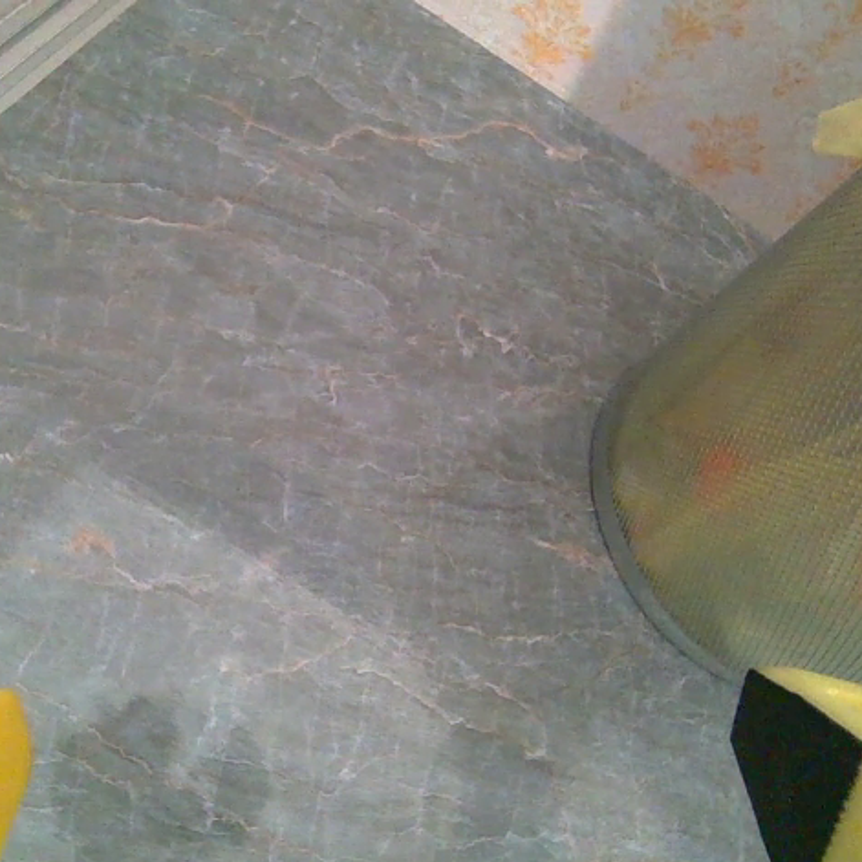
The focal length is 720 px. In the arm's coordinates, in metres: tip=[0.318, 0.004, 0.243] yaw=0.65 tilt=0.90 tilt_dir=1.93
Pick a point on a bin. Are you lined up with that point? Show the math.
Bin: at (818, 476)
Going straight down, the gripper lands at: (197, 733)
Error right in the image ≈ 0.209 m
Error up in the image ≈ 0.088 m
Image right, in the arm's axes = (cos(yaw), sin(yaw)) = (cos(0.65), sin(0.65)) = (0.796, 0.605)
Image up, in the arm's axes = (-sin(yaw), cos(yaw)) = (-0.605, 0.796)
Move = error right × image right + error up × image up = 0.209 × (0.796, 0.605) + 0.088 × (-0.605, 0.796) = (0.113, 0.196) m
New position = tip + move = (0.318, 0.004) + (0.113, 0.196) = (0.431, 0.200) m
Distance to move = √(0.113² + 0.196²) = 0.226 m
Lined up (within 0.02 m)? 0.226 ≥ 0.02, so no
